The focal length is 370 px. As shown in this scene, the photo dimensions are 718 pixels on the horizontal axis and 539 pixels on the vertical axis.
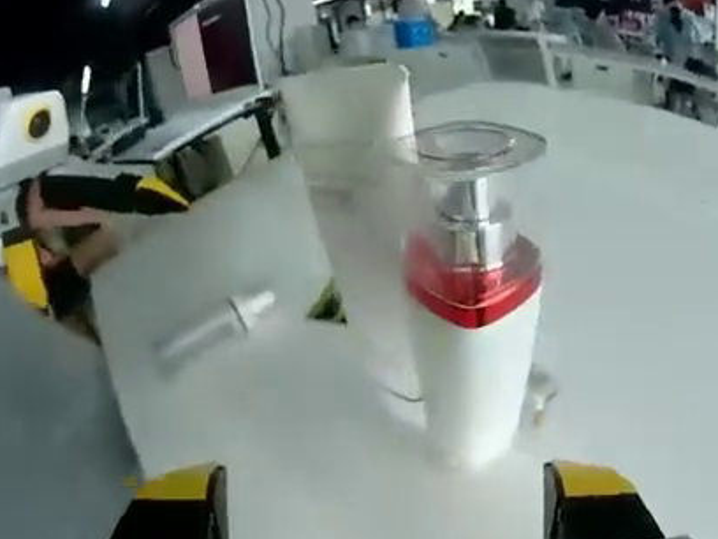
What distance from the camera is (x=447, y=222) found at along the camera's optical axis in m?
0.101

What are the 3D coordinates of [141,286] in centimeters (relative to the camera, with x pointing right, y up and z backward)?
(-28.8, -1.6, -43.5)

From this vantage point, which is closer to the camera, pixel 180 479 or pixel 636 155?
pixel 180 479

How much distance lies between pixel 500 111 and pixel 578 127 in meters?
0.183

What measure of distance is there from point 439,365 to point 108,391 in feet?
1.093

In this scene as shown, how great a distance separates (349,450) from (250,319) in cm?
14.8

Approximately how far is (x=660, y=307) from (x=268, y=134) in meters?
0.849

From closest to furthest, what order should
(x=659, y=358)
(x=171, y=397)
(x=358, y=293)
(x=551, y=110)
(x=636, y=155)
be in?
(x=358, y=293)
(x=659, y=358)
(x=171, y=397)
(x=636, y=155)
(x=551, y=110)

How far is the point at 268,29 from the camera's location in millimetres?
591

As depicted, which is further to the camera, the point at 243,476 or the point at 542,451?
the point at 243,476

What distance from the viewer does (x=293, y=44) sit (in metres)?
3.731

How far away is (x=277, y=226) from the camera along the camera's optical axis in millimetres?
462

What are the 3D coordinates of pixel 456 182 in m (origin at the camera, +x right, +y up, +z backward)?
(0.025, 0.023, -0.092)

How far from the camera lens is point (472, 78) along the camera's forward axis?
2256 millimetres

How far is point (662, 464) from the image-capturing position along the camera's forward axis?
5.37 inches

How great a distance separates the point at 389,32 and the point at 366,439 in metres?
3.397

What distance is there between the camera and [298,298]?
0.332 meters

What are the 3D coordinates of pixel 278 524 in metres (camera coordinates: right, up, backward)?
(-0.048, -0.141, -0.171)

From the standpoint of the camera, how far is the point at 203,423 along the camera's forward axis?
24.0cm

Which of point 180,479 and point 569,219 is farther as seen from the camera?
point 569,219

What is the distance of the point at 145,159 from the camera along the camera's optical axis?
0.543 metres

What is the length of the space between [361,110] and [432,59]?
111.26 inches

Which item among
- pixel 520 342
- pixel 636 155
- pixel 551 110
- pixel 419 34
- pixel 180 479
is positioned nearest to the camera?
pixel 180 479
